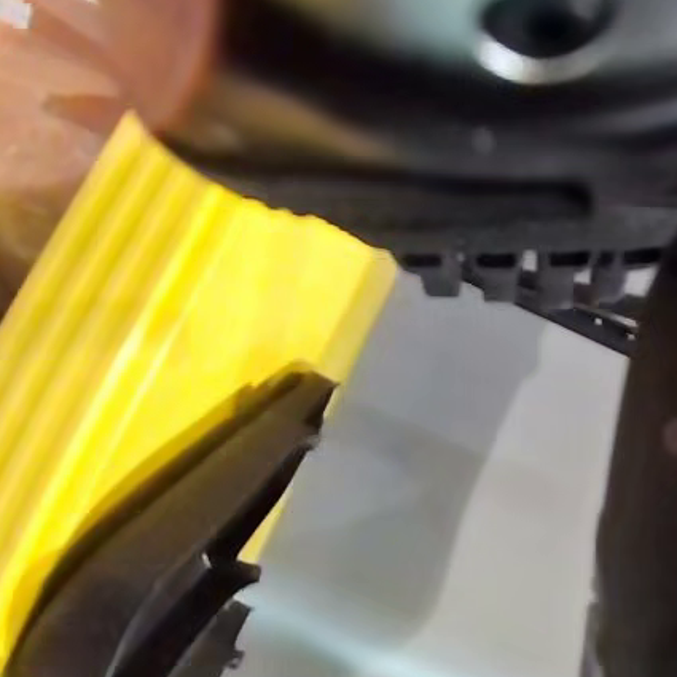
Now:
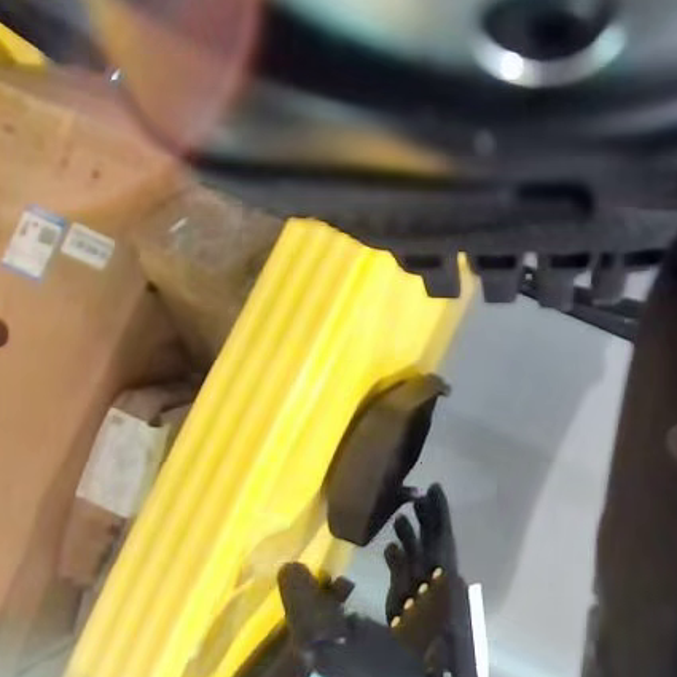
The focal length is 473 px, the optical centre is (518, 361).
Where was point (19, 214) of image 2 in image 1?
out of view
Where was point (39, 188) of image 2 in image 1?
out of view
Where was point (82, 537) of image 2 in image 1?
out of view
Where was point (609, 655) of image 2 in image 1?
on the gripper
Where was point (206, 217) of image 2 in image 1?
[25, 142]
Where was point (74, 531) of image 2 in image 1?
out of view
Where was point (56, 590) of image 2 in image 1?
out of view
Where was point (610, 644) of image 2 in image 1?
on the gripper
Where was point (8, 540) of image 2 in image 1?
out of view
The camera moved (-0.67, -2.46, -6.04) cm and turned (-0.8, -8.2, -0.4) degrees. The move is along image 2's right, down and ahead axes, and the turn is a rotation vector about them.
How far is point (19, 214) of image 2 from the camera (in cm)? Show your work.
Match in image 1: out of view, so can't triangulate
Depth ≈ 38.8 cm
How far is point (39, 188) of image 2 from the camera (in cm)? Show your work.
Match in image 1: out of view, so can't triangulate
Depth ≈ 38.7 cm
